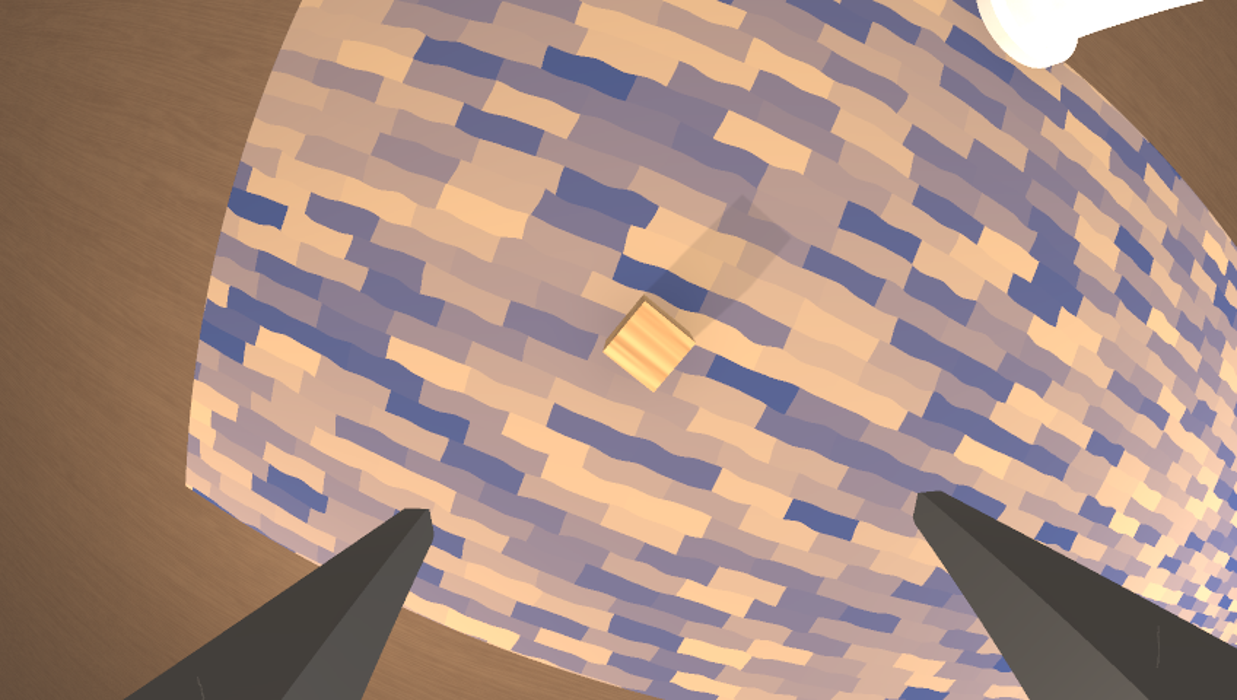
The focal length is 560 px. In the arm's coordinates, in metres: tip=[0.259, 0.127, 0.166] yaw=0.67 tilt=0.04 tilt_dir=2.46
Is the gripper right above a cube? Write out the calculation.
Cube: pixel (648, 343)
Spot straight below the gripper: (652, 344)
Gap right in the picture ≈ -0.003 m
Gap up in the picture ≈ 0.001 m
Picture right, in the arm's axes = (cos(yaw), sin(yaw)) = (cos(0.67), sin(0.67)) = (0.784, 0.621)
Picture up, in the arm's axes = (-sin(yaw), cos(yaw)) = (-0.621, 0.784)
Move = gap right × picture right + gap up × picture up = -0.003 × (0.784, 0.621) + 0.001 × (-0.621, 0.784) = (-0.003, -0.001) m
New position = tip + move = (0.259, 0.127) + (-0.003, -0.001) = (0.256, 0.126) m
Distance to move = √((-0.003)² + (-0.001)²) = 0.003 m
Lined up (within 0.02 m)? 0.003 < 0.02, so yes
